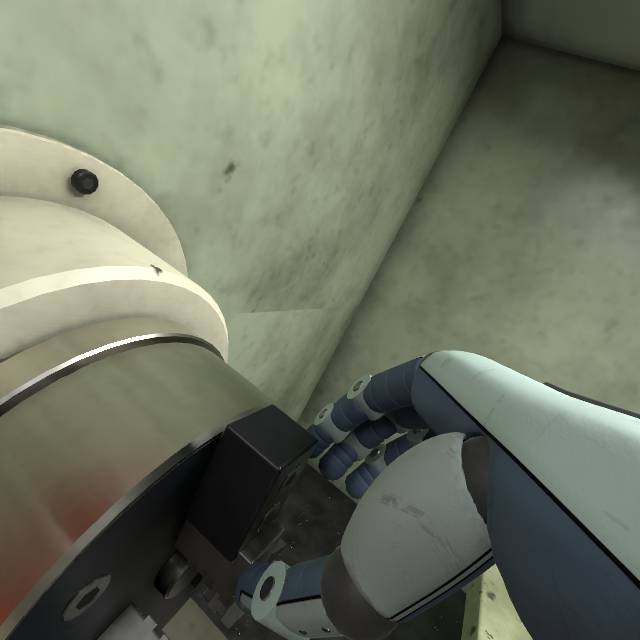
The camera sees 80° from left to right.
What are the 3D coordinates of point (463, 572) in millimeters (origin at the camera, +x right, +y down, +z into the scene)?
(27, 47, 70)

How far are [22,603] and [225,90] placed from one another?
261 millimetres

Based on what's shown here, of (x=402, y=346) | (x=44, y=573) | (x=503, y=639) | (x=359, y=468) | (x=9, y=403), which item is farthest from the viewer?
(x=402, y=346)

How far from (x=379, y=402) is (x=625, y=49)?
25.28 inches

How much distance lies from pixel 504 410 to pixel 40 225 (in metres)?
0.179

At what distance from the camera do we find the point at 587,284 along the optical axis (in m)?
0.554

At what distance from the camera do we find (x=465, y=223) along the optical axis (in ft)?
2.040

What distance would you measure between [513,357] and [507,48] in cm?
47.9

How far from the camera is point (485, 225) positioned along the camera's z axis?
1.998 feet

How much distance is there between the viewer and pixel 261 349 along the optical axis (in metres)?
0.474

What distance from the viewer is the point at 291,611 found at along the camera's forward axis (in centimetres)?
9.0

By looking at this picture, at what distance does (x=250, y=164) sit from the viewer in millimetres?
292

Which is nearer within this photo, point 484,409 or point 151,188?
point 484,409

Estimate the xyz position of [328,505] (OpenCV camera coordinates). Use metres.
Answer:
(0.016, 0.341, 0.694)

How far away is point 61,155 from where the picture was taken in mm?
178

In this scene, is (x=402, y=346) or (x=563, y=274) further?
(x=402, y=346)

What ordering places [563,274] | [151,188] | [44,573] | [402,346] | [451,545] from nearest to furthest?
[451,545], [44,573], [151,188], [563,274], [402,346]

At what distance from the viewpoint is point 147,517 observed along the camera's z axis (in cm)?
11.5

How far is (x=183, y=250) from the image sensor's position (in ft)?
0.926

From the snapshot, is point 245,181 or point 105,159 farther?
point 245,181

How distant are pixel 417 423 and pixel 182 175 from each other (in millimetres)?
212

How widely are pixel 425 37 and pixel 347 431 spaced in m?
0.440

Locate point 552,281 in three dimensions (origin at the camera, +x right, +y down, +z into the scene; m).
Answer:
(0.353, -0.058, 0.573)
